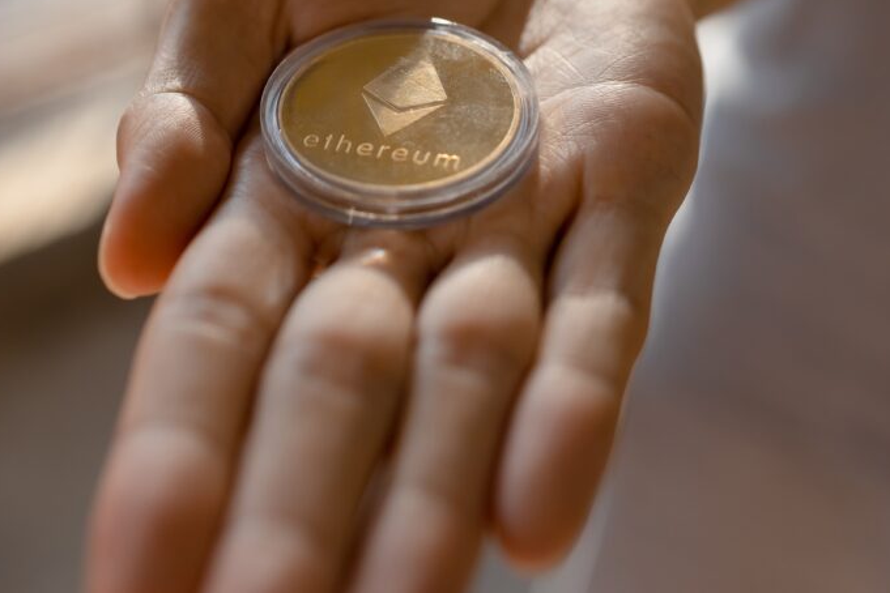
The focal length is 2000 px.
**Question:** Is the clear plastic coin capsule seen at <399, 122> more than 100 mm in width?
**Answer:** no

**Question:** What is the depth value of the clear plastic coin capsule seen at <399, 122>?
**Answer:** 334 mm from the camera.

